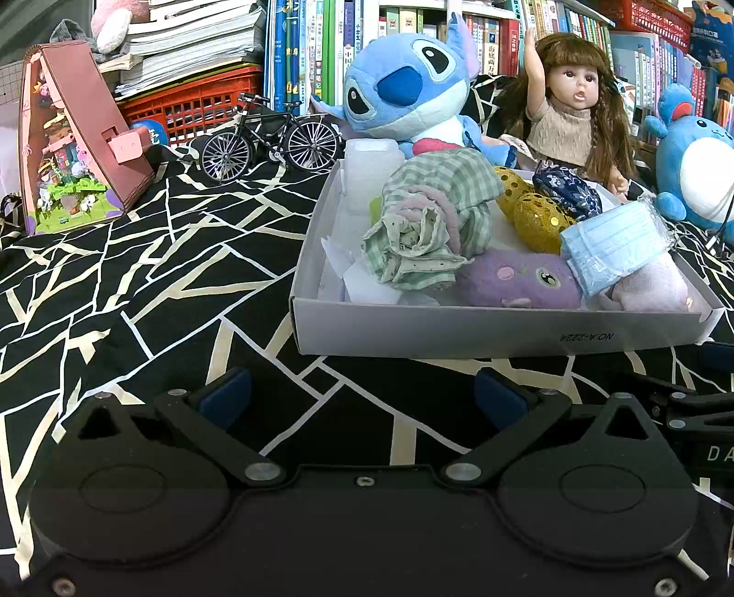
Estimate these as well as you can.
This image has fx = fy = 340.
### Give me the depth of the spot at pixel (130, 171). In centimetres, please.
33.6

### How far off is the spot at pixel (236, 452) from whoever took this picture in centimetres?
6.4

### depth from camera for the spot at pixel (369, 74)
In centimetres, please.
30.3

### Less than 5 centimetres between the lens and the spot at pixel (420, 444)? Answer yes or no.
No

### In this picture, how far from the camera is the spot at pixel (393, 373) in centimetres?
16.0

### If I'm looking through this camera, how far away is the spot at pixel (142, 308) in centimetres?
19.1

